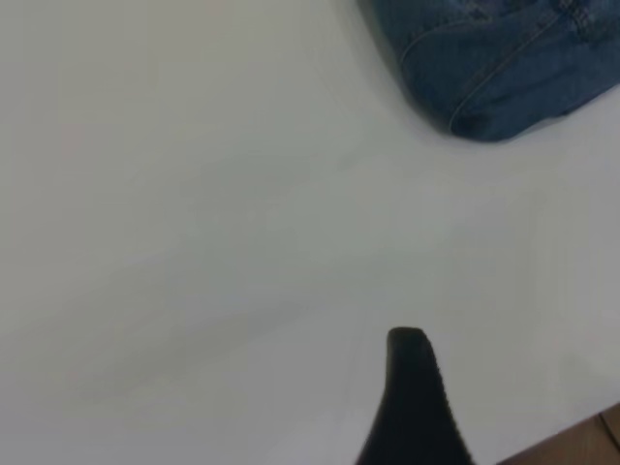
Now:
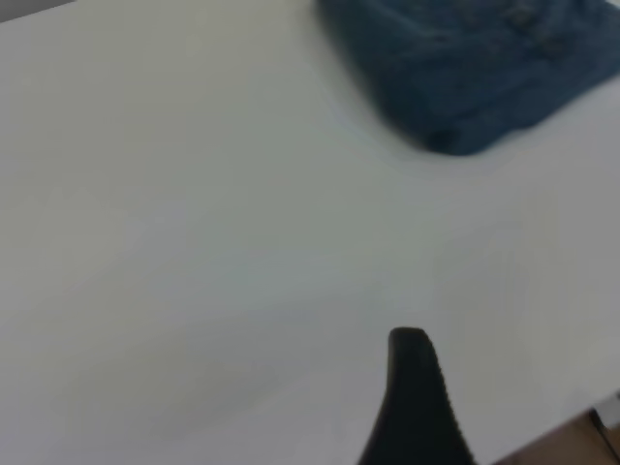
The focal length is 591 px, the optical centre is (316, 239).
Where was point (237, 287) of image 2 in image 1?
[248, 268]
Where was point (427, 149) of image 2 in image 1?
[453, 133]
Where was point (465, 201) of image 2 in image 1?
[488, 191]
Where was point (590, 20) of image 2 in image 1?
out of view
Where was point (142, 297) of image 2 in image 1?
[152, 273]
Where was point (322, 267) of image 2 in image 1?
[335, 253]
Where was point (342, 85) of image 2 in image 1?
[369, 57]
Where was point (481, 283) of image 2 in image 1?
[498, 280]
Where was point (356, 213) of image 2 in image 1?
[373, 198]
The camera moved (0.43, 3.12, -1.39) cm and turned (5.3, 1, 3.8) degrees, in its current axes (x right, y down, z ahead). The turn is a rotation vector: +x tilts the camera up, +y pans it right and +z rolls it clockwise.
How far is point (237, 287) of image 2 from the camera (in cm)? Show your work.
Same point in image 1: (248, 268)
Lens distortion: small
Without the rotation = (248, 268) rotated by (-5.3, -1, -3.8) degrees = (241, 328)
Shift in y = 328 - 287 = 41 px
Pixels from centre = 328 - 239 = 89 px
Depth = (focal length * move down - pixels from centre * move ahead) / shift = (591 * 3.12 - 89 * (-1.39)) / 41 = (1843.92 - (-123.71)) / 41 = 1967.63 / 41 = 48.0 cm
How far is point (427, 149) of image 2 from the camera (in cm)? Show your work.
Same point in image 1: (453, 133)
Lens distortion: small
Without the rotation = (453, 133) rotated by (-5.3, -1, -3.8) degrees = (435, 181)
Shift in y = 181 - 149 = 32 px
Pixels from centre = 181 - 239 = -58 px
Depth = (focal length * move down - pixels from centre * move ahead) / shift = (591 * 3.12 - (-58) * (-1.39)) / 32 = (1843.92 - 80.62) / 32 = 1763.3 / 32 = 55.1 cm
